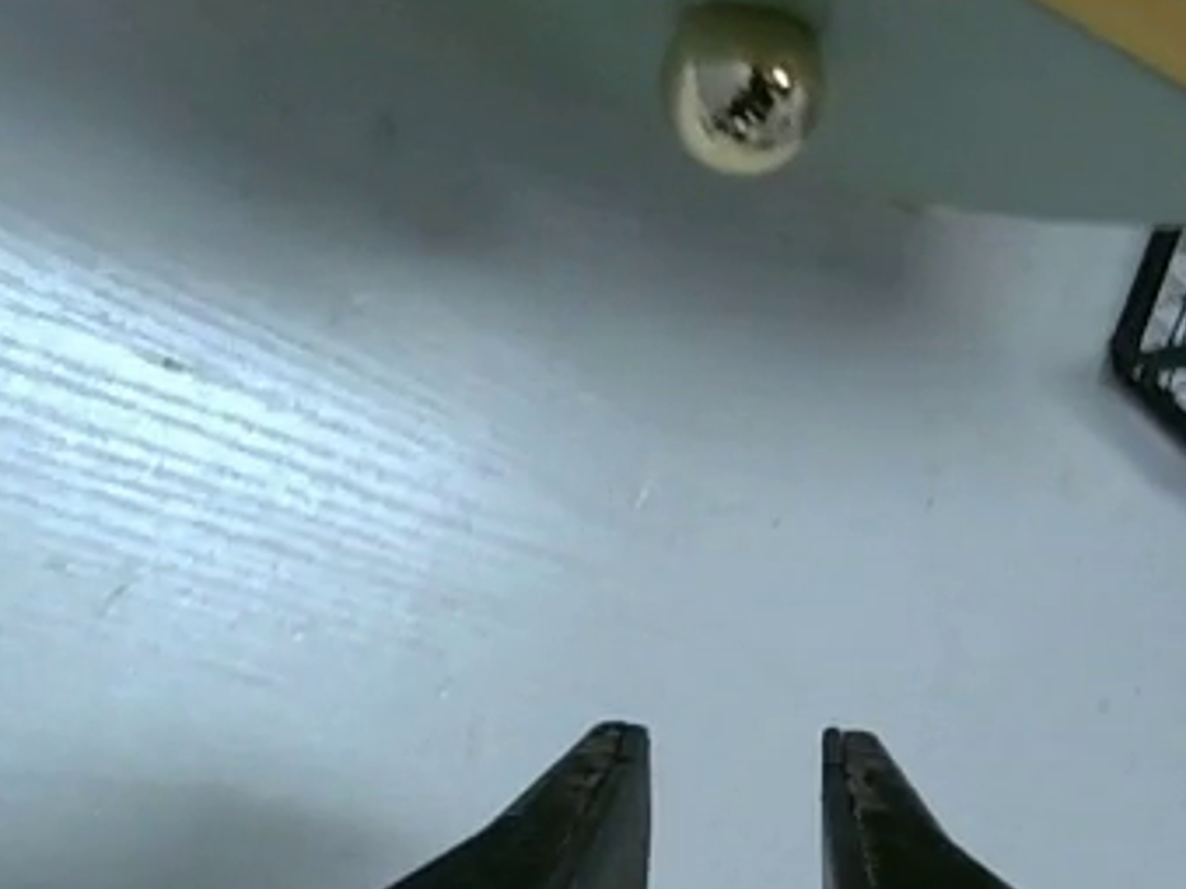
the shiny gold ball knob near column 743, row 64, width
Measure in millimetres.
about 21 mm
